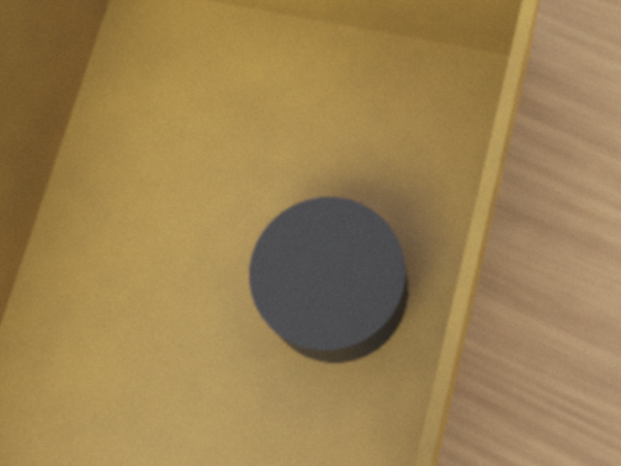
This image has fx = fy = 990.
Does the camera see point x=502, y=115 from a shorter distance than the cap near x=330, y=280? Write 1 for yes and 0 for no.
1
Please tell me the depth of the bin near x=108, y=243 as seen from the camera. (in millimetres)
The camera is 264 millimetres from the bin near x=108, y=243.
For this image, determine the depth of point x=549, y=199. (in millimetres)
It's about 255 millimetres away.
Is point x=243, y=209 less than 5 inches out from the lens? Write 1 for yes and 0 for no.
0
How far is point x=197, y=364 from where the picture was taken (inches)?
The camera is 9.9 inches from point x=197, y=364.
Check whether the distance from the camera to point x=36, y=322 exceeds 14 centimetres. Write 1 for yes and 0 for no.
1
